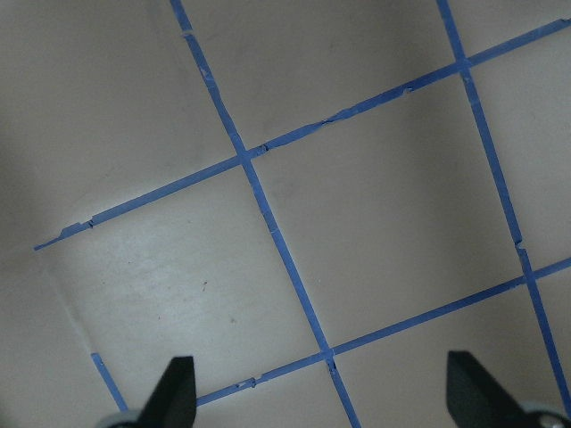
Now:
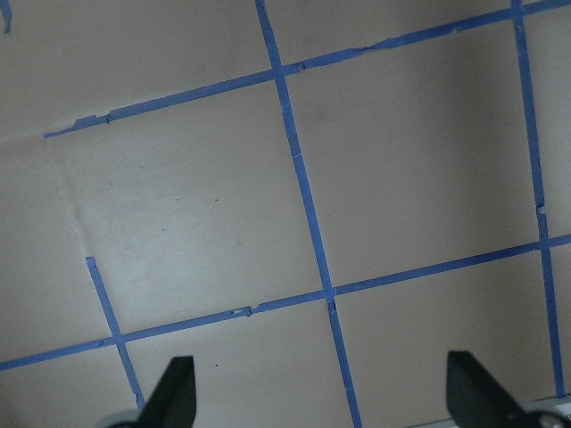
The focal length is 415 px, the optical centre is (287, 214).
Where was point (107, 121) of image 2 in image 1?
[91, 226]
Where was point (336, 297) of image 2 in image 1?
[335, 357]
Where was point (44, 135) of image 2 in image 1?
[34, 248]
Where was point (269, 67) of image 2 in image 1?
[235, 153]
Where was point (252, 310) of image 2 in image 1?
[255, 381]
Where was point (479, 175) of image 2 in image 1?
[453, 222]
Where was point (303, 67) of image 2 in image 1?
[266, 148]
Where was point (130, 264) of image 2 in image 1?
[133, 354]
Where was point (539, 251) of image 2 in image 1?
[525, 285]
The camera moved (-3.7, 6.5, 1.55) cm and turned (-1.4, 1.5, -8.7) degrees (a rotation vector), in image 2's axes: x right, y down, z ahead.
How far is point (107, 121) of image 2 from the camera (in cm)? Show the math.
In image 1: (91, 226)
Lens distortion: small
Without the rotation = (91, 226) rotated by (1.4, -1.5, 8.7) degrees = (79, 185)
Shift in y = 185 - 121 = 64 px
Pixels from centre = 185 - 214 = -29 px
Depth = (focal length * move down - pixels from centre * move ahead) / shift = (415 * 6.5 - (-29) * 1.55) / 64 = (2697.5 - (-44.95)) / 64 = 2742.45 / 64 = 42.9 cm
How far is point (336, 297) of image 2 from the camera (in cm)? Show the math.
In image 1: (335, 357)
Lens distortion: small
Without the rotation = (335, 357) rotated by (1.4, -1.5, 8.7) degrees = (303, 350)
Shift in y = 350 - 297 = 53 px
Pixels from centre = 350 - 214 = 136 px
Depth = (focal length * move down - pixels from centre * move ahead) / shift = (415 * 6.5 - 136 * 1.55) / 53 = (2697.5 - 210.8) / 53 = 2486.7 / 53 = 46.9 cm
